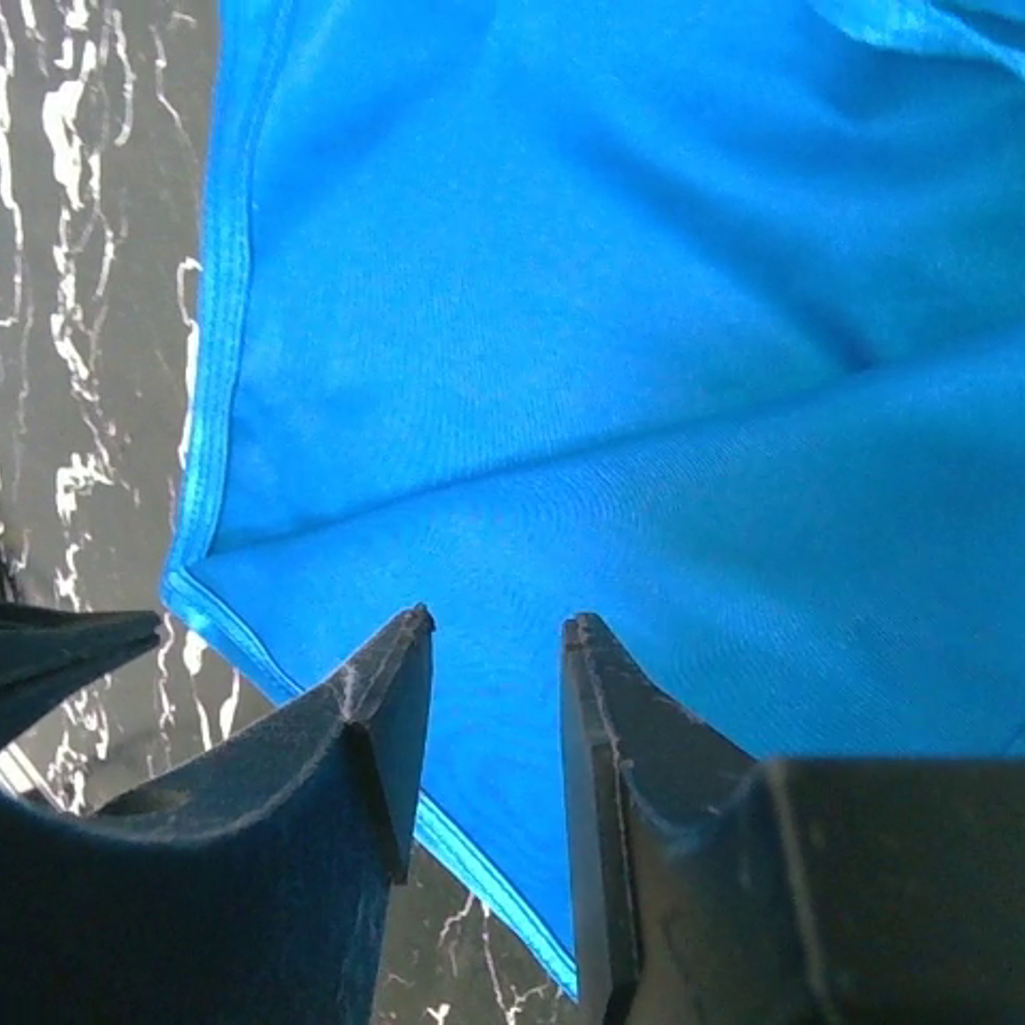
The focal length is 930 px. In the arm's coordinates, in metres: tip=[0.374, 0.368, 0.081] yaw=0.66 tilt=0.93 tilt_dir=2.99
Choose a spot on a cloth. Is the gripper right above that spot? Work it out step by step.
Cloth: at (846, 336)
Going straight down, the gripper lands at: (687, 553)
Offset right in the picture ~ 0.031 m
Offset up in the picture ~ 0.045 m
Picture right, in the arm's axes = (cos(yaw), sin(yaw)) = (cos(0.66), sin(0.66)) = (0.790, 0.613)
Picture up, in the arm's axes = (-sin(yaw), cos(yaw)) = (-0.613, 0.790)
Move = offset right * picture right + offset up * picture up = 0.031 * (0.790, 0.613) + 0.045 * (-0.613, 0.790) = (-0.003, 0.055) m
Target = tip + move = (0.374, 0.368) + (-0.003, 0.055) = (0.371, 0.423) m
Distance to move = sqrt((-0.003)**2 + 0.055**2) = 0.055 m
Lined up (within 0.02 m)? 0.055 >= 0.02, so no
